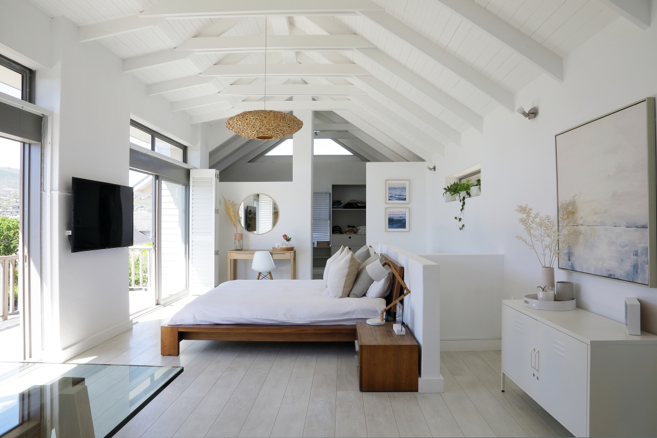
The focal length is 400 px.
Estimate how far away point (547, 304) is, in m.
2.551
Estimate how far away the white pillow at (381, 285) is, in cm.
375.2
